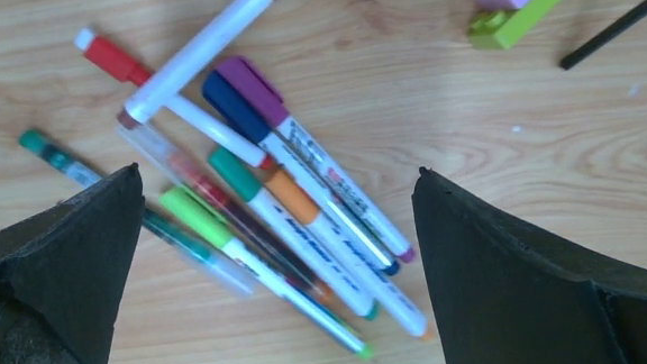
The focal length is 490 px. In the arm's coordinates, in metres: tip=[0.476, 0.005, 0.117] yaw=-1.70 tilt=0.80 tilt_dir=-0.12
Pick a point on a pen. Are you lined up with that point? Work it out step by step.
Pen: pixel (178, 200)
Spot straight below the gripper: (280, 138)
Offset right in the image ≈ -0.051 m
Offset up in the image ≈ -0.032 m
Image right, in the arm's axes = (cos(yaw), sin(yaw)) = (cos(-1.70), sin(-1.70)) = (-0.129, -0.992)
Image up, in the arm's axes = (-sin(yaw), cos(yaw)) = (0.992, -0.129)
Move = offset right * image right + offset up * image up = -0.051 * (-0.129, -0.992) + (-0.032) * (0.992, -0.129) = (-0.025, 0.055) m
Goal = tip + move = (0.476, 0.005) + (-0.025, 0.055) = (0.451, 0.060) m
Length of the move = sqrt((-0.025)^2 + 0.055^2) = 0.060 m
Lined up (within 0.02 m)? 0.060 >= 0.02, so no
